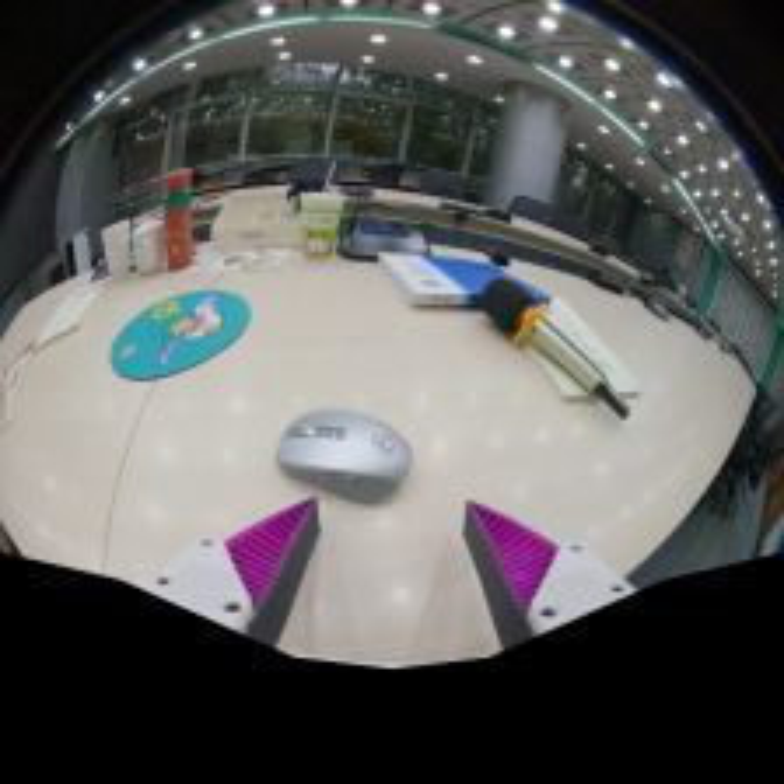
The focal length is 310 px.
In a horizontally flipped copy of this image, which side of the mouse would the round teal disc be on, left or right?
Right.

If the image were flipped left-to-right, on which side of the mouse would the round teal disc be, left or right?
Right.

